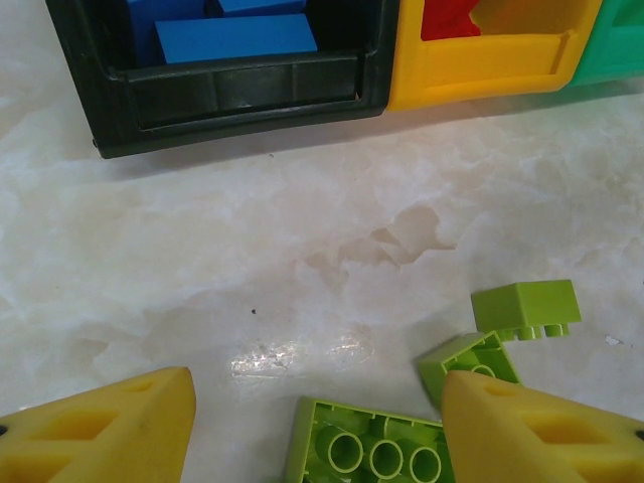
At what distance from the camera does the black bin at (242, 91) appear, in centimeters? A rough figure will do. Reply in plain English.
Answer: The depth of the black bin at (242, 91) is 15cm.
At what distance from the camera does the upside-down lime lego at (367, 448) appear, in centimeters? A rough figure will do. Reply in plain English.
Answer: The depth of the upside-down lime lego at (367, 448) is 14cm.
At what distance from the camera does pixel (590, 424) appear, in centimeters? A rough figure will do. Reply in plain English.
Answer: The depth of pixel (590, 424) is 7cm.
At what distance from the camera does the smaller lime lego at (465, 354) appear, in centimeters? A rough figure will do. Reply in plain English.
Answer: The depth of the smaller lime lego at (465, 354) is 17cm.
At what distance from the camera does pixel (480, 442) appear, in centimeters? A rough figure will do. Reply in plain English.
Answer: The depth of pixel (480, 442) is 7cm.
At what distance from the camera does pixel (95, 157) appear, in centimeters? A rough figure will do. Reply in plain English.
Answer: The depth of pixel (95, 157) is 17cm.
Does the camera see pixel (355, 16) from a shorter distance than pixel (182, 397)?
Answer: no
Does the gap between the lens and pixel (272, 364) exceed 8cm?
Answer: yes
